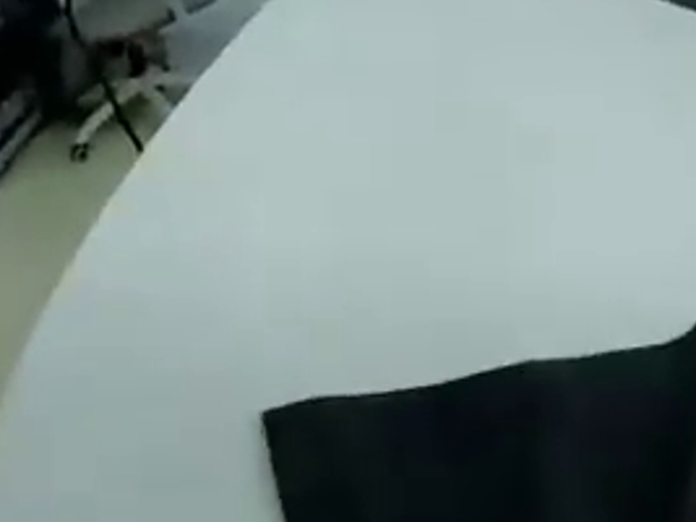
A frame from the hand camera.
**Question:** If I drew a straight line from the surface at (590,445) to the surface at (350,452), how long would it be? Reply in plain English.
**Answer:** The surface at (590,445) and the surface at (350,452) sit about 7.3 cm from each other.

**Question:** The surface at (590,445) is less than 8 cm from camera, true?
**Answer:** no

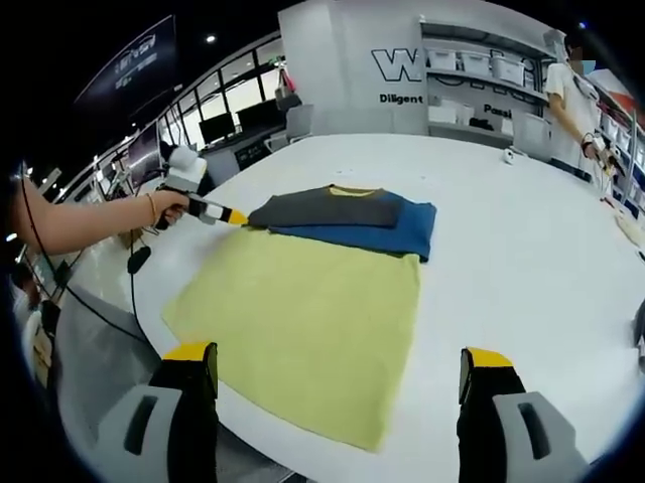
**Question:** If I drew a straight line from the surface at (462,257) to the surface at (372,309), how long would it be? Reply in plain English.
**Answer:** The surface at (462,257) and the surface at (372,309) sit about 15.6 cm from each other.

**Question:** The surface at (367,304) is less than 10 cm from camera, true?
**Answer:** no

